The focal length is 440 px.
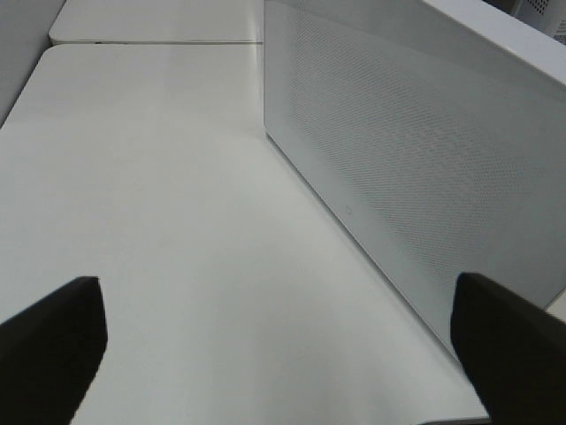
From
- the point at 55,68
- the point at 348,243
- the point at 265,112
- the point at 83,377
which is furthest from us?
the point at 55,68

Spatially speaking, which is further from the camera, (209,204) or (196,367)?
(209,204)

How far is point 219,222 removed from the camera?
0.455m

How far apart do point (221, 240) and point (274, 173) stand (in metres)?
0.107

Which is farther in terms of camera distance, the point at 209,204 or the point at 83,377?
the point at 209,204

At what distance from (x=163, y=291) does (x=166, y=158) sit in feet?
0.584

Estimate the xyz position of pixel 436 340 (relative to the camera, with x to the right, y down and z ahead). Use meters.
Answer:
(0.131, 0.125, 0.373)

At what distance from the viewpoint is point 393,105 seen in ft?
1.015

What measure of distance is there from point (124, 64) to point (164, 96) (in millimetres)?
108

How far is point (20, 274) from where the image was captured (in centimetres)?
41.5

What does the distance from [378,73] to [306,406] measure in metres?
0.256

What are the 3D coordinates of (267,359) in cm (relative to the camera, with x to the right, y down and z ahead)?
(-1.1, 13.7, 36.2)

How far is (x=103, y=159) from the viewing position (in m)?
0.517

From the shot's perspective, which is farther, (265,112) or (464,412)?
(265,112)

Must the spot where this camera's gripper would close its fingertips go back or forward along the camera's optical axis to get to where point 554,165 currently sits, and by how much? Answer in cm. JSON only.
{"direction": "forward", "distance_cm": 9.8}

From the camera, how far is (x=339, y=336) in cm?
37.5

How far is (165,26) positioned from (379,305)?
1.872 feet

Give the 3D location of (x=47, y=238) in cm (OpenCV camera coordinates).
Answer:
(-23.5, 4.6, 44.2)

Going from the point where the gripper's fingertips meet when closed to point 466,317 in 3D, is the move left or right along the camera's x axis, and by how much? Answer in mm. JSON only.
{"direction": "right", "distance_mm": 48}

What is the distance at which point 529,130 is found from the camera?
22.3cm

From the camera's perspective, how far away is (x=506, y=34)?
0.747 feet

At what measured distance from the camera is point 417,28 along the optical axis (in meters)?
0.265

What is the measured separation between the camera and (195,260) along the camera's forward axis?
42.4cm

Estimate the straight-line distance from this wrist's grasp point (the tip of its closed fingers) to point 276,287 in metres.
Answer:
0.290

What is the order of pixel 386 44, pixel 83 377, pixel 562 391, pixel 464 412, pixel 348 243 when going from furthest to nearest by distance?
pixel 348 243, pixel 464 412, pixel 386 44, pixel 83 377, pixel 562 391

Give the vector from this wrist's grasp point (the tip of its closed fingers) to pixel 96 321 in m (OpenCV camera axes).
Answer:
(-0.048, 0.002, -0.006)

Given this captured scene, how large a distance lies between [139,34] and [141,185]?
33.4cm
